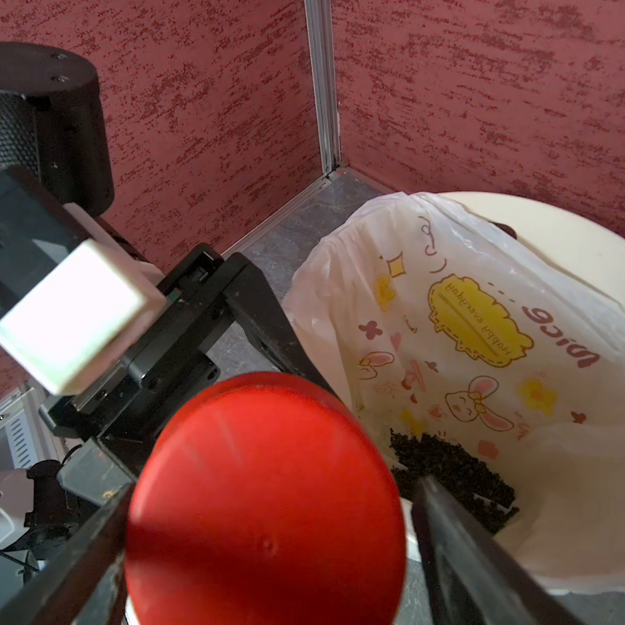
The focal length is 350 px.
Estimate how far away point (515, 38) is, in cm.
42.9
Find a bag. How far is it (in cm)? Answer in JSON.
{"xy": [465, 346], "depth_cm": 36.0}
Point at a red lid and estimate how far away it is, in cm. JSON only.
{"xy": [267, 528], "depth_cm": 7.5}
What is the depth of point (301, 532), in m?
0.075
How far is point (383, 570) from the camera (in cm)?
7.6
